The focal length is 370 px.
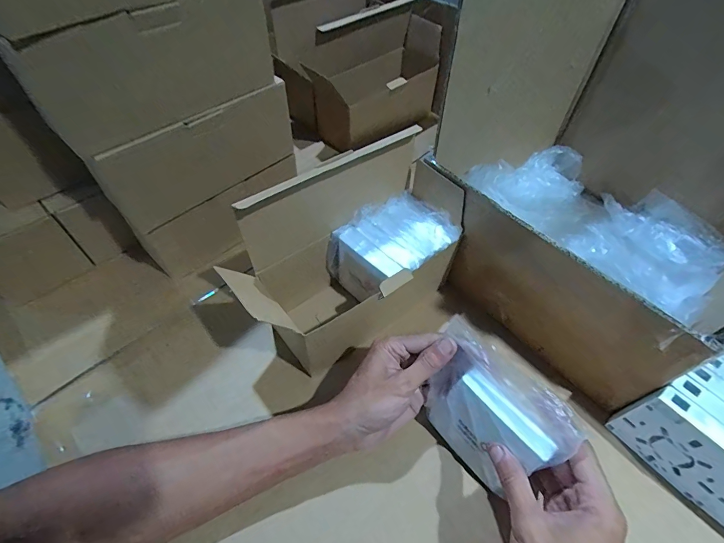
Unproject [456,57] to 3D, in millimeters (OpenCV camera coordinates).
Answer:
(83, -188, 325)

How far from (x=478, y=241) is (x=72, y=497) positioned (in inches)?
16.43

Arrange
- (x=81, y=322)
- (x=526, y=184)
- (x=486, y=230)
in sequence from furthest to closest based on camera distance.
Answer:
(x=526, y=184) → (x=81, y=322) → (x=486, y=230)

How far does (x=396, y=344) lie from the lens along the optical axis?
34.6 centimetres

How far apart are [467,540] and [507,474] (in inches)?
3.29

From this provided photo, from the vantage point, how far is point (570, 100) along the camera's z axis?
1.710 feet

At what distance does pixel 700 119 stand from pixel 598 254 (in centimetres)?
20.7

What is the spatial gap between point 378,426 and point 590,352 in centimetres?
22.8

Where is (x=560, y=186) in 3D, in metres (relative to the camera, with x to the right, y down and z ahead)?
(0.308, -0.132, 0.574)

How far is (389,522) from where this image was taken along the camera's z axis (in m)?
0.33

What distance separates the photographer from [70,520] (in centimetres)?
26.5

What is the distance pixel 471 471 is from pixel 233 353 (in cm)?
27.9

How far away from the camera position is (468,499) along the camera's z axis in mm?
340

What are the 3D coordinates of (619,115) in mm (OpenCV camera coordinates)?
(354, -214, 507)

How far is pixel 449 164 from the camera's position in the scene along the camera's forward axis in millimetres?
433

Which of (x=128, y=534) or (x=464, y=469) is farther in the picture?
(x=464, y=469)

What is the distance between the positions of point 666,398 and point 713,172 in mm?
326

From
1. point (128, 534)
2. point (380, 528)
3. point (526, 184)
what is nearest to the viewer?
point (128, 534)

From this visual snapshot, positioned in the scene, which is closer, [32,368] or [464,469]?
[464,469]

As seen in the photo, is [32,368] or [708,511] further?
[32,368]

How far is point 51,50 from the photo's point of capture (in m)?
0.28

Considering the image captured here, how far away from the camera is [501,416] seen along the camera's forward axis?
0.982ft

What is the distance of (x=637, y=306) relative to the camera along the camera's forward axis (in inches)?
12.16
